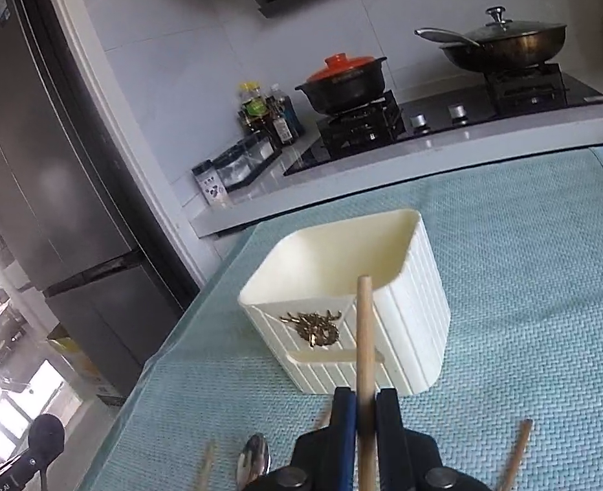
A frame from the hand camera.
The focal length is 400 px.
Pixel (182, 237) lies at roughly 0.958 meters from the camera.
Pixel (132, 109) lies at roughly 0.868 meters from the camera.
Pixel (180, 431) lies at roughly 0.427 meters from the camera.
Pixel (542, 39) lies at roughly 0.657 meters from the camera.
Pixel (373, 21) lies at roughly 1.095 meters from the camera.
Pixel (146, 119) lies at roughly 0.905 meters from the camera.
